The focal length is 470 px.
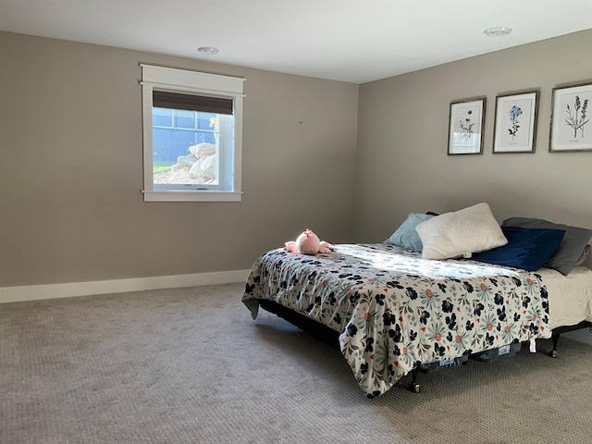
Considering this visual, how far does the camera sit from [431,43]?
150 inches

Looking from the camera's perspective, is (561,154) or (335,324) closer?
(335,324)

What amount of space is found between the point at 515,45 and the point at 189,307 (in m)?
3.49

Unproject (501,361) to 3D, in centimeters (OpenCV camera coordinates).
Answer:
(136, 92, 307)

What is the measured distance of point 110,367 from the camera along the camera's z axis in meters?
2.78

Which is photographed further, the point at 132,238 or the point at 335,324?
the point at 132,238

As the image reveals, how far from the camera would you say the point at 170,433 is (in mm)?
2104

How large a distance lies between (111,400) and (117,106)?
283 cm

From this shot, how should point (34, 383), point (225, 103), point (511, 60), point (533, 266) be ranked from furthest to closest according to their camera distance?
point (225, 103), point (511, 60), point (533, 266), point (34, 383)

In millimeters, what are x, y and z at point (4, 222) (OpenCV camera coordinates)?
(-2478, 4, 3961)

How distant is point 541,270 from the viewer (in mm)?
3137

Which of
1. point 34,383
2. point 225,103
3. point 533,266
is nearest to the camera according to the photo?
point 34,383

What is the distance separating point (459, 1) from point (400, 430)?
8.29 ft

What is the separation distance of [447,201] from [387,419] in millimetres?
2703

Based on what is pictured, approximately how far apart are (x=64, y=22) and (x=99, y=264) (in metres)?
2.08

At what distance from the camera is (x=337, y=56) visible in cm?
434

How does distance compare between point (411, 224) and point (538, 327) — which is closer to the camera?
point (538, 327)

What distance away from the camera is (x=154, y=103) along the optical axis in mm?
4488

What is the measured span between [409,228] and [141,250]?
2.55 metres

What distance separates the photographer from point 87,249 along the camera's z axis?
14.1ft

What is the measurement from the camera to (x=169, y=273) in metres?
4.70

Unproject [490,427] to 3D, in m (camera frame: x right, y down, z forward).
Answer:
(0.93, 0.99, 2.23)

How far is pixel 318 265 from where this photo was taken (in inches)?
122
